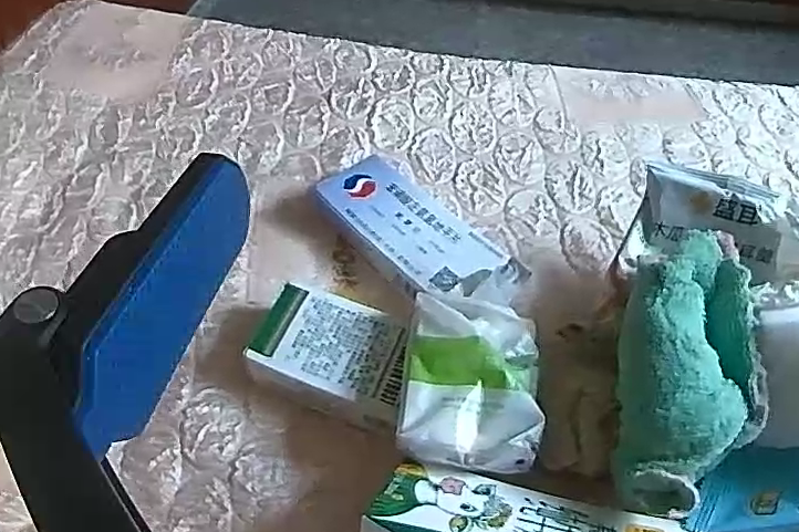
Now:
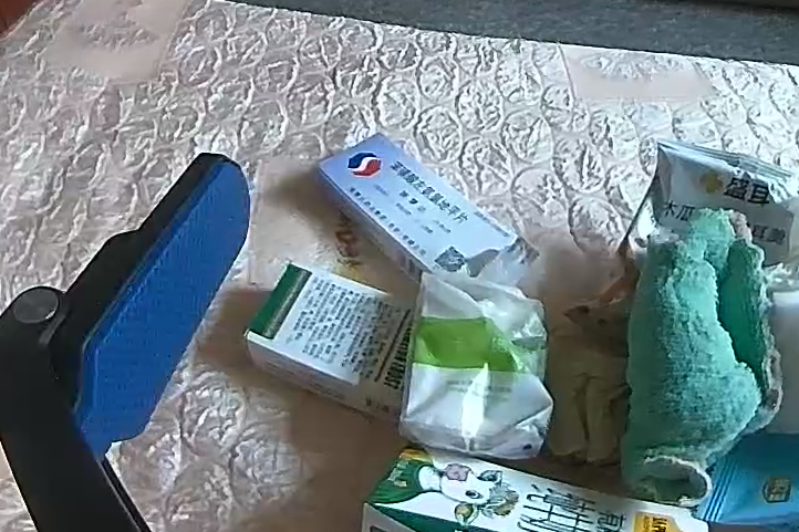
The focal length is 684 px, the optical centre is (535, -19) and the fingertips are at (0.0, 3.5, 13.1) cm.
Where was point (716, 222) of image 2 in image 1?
[705, 243]
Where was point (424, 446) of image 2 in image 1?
[420, 460]
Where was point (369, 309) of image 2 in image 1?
[365, 327]
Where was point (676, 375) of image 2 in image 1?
[665, 391]
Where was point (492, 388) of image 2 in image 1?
[485, 404]
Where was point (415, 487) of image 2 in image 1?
[411, 500]
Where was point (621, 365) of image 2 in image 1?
[612, 382]
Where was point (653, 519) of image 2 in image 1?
[643, 531]
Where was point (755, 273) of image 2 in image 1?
[742, 292]
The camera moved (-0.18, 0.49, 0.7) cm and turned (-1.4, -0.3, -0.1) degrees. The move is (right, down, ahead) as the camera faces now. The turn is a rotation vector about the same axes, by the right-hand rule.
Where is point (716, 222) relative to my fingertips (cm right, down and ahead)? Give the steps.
In image 1: (705, 243)
Lens distortion: too large to triangulate
Estimated depth ~ 28.3 cm
Right of the camera ~ 8.1 cm
Down from the camera ~ 10.8 cm
From the fingertips = (right, down, depth) - fingertips = (8.1, 10.8, 28.3) - (0.0, 3.5, 13.1) = (8.1, 7.3, 15.2) cm
Between the fingers? no
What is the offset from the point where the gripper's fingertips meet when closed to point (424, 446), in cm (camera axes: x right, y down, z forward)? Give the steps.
In image 1: (420, 460)
Lens distortion: too large to triangulate
Estimated depth ~ 21.5 cm
Right of the camera ~ -4.2 cm
Down from the camera ~ 17.8 cm
From the fingertips = (right, down, depth) - fingertips = (-4.2, 17.8, 21.5) - (0.0, 3.5, 13.1) = (-4.2, 14.3, 8.4) cm
Between the fingers? no
